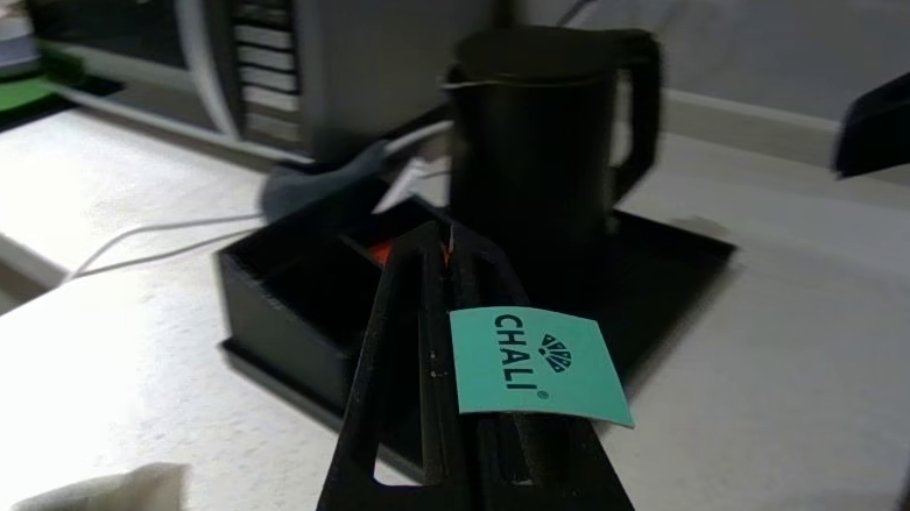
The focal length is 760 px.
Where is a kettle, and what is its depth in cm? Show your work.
Position in the image: (542, 185)
Opposite edges: (553, 27), (553, 291)
Span in the image = 291 − 27 = 264 px
Physical span ≈ 19.1 cm
Depth = focal length × physical span ÷ span in the image = 760 × 19.1 ÷ 264 = 55.0 cm
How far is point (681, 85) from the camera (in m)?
0.824
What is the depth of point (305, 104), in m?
0.686
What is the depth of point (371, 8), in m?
0.704
